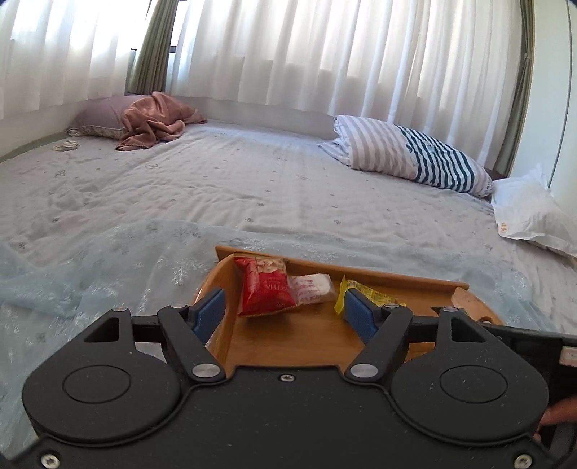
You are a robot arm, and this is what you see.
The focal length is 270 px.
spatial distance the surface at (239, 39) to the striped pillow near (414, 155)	111 centimetres.
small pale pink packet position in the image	(312, 286)
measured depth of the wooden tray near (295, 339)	24 centimetres.
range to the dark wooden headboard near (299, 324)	Not found.
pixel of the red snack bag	(265, 286)
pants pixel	No pants in view.
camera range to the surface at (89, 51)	69 centimetres.
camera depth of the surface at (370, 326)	10 centimetres.
